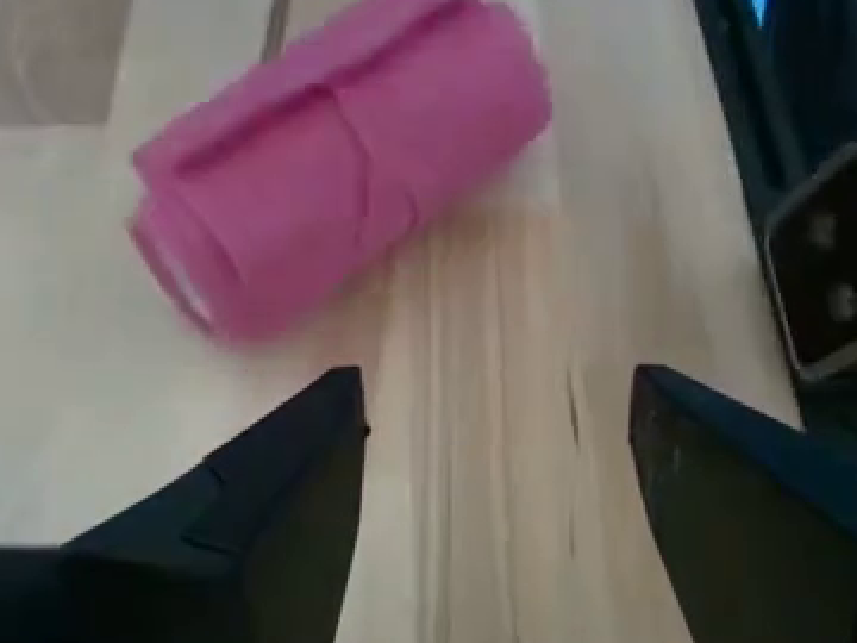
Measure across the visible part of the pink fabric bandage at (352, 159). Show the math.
Actual size ≈ 5.3 cm
Endpoints: (284, 54), (401, 236)
Size in pixels = √((401 − 284)² + (236 − 54)²) = 216 px
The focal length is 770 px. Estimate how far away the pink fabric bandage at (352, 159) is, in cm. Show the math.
Distance from the camera = focal length × actual size / size in pixels = 770 × 5.3 / 216 = 18.9 cm
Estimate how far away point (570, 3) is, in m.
0.27
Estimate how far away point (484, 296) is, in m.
0.22
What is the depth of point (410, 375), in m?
0.20
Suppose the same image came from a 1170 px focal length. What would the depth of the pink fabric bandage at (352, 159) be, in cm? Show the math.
Distance from the camera = focal length × actual size / size in pixels = 1170 × 5.3 / 216 = 28.7 cm
